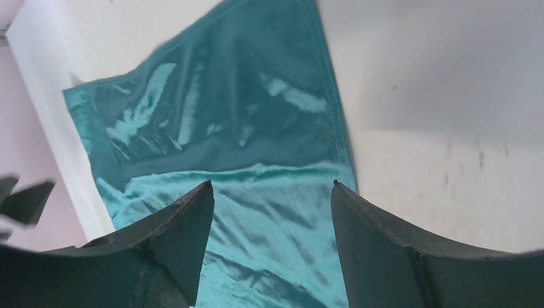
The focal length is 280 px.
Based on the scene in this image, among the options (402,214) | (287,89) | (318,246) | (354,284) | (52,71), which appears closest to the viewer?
(354,284)

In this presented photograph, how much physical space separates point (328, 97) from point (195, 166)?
170mm

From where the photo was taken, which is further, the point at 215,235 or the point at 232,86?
the point at 215,235

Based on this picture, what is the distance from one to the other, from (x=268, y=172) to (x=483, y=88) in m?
0.148

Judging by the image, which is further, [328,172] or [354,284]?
[328,172]

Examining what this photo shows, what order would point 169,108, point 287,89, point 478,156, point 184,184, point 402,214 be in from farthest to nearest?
point 184,184 → point 169,108 → point 287,89 → point 402,214 → point 478,156

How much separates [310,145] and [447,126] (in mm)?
82

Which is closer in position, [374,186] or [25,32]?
[374,186]

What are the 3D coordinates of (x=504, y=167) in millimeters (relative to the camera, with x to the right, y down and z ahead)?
(108, 6, 128)

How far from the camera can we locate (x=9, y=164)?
667mm

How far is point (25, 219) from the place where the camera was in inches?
17.08

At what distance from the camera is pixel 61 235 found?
740 millimetres

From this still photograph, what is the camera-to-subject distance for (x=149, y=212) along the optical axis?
0.406m

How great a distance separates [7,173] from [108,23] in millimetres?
596

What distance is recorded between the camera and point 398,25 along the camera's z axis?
0.138 metres

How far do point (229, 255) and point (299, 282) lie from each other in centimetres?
9.1

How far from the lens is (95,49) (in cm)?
35.5

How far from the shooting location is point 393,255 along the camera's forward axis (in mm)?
71

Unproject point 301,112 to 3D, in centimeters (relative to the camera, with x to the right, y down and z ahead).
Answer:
(2.0, -2.8, 18.8)

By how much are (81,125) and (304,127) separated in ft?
1.426

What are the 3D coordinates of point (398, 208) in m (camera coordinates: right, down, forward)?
(0.076, 0.033, 0.167)

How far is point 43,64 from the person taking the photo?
503mm

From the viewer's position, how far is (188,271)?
0.104 m
